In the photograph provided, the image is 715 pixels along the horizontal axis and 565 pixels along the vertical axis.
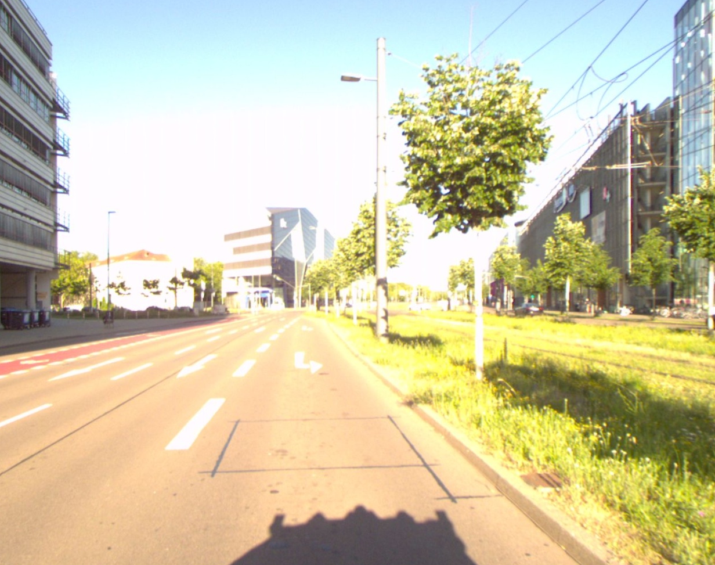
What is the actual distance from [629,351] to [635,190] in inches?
2183

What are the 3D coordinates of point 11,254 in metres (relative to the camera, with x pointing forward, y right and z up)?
(30.82, -21.96, 1.79)

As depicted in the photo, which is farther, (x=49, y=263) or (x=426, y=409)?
(x=49, y=263)

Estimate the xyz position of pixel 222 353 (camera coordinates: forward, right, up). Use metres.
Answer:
(17.15, -4.62, -2.41)

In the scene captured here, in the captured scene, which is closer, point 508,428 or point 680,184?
point 508,428

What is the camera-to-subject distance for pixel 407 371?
11283 mm

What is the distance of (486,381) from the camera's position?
9766 millimetres

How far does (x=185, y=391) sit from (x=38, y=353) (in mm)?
12421

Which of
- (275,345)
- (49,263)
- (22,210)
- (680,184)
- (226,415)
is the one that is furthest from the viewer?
(680,184)

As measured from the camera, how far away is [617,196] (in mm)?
68596

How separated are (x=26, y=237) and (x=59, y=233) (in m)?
10.3

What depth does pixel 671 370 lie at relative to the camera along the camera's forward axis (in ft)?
46.6

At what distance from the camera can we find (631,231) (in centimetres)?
6749

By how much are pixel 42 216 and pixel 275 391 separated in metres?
34.6

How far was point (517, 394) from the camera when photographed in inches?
357

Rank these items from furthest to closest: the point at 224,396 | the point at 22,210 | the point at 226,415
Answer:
the point at 22,210 → the point at 224,396 → the point at 226,415

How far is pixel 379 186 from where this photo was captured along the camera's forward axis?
54.6 ft

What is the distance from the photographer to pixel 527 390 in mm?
8567

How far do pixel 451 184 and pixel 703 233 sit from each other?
1662 cm

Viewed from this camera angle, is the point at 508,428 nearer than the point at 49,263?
Yes

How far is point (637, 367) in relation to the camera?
1481cm

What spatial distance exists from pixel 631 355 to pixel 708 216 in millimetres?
7360

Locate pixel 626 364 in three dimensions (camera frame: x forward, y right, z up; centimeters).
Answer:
(1539, 714, -228)
